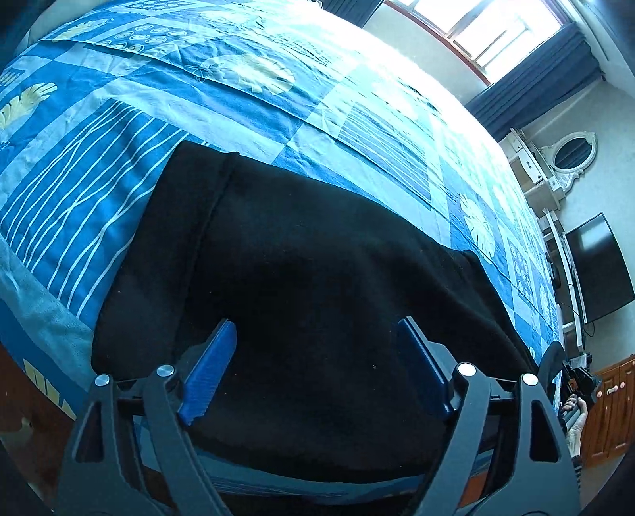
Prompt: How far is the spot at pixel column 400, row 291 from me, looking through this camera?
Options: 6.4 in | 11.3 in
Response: 6.4 in

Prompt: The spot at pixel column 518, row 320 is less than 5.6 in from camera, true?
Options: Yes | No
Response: No

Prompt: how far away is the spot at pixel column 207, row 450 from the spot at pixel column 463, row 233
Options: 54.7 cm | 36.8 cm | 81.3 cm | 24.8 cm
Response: 36.8 cm

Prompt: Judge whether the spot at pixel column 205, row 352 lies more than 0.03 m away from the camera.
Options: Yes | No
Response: Yes

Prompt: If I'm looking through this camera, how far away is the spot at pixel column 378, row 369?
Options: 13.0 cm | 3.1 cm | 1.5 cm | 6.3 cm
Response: 13.0 cm

